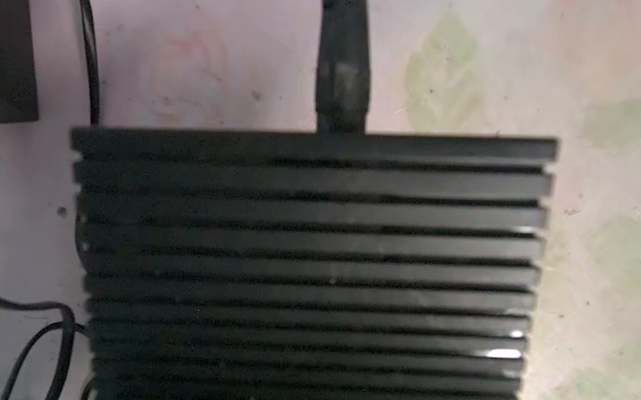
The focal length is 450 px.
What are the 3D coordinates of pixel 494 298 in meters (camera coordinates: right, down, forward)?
(0.024, 0.013, 0.063)

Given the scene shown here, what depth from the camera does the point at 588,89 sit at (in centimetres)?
17.3

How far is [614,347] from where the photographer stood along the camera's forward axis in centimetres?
16.4

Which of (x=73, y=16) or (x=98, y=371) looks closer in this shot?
(x=98, y=371)

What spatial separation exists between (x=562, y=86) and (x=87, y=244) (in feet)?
0.552

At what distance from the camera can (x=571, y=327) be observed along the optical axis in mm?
163

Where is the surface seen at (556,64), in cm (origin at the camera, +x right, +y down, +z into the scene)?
(8.4, -4.4, 17.3)

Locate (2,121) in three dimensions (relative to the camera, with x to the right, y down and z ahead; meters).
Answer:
(-0.103, -0.023, 0.142)

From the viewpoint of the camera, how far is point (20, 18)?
14.2cm

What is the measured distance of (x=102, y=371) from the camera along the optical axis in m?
0.063

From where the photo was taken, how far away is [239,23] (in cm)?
16.0

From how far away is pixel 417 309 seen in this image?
0.209ft

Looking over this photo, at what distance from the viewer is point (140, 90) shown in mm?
153

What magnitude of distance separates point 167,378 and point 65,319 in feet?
0.315

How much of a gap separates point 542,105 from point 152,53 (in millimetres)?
138

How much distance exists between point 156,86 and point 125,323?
0.357ft

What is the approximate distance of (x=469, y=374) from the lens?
0.212 ft

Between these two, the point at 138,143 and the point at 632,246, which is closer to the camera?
the point at 138,143

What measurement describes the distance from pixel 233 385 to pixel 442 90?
132 millimetres

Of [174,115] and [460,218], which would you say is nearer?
[460,218]
